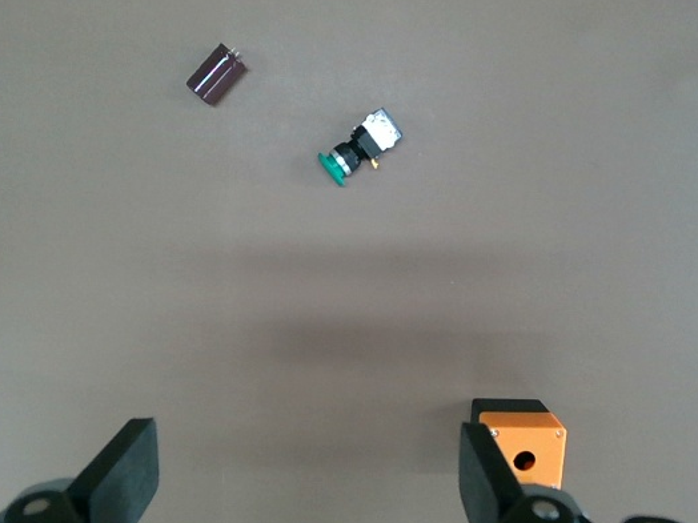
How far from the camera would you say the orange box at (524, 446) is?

50.9 cm

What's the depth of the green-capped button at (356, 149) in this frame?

48.8 cm

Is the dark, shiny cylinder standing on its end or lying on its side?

It is lying on its side.

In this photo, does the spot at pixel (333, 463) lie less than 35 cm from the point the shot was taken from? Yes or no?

no

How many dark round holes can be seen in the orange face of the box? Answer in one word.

One

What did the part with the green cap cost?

Can't tell from the photo.

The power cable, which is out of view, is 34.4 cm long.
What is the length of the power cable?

The power cable is 34.4 cm long.

